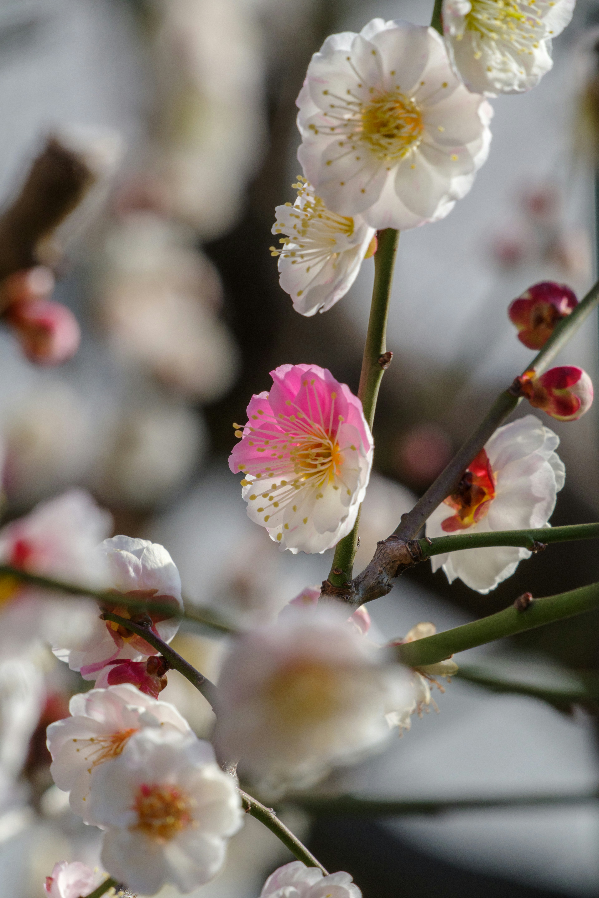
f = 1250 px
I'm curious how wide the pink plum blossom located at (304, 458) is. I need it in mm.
25
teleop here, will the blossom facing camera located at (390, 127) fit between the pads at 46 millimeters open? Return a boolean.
true
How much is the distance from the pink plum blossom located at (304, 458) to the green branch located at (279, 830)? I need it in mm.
49
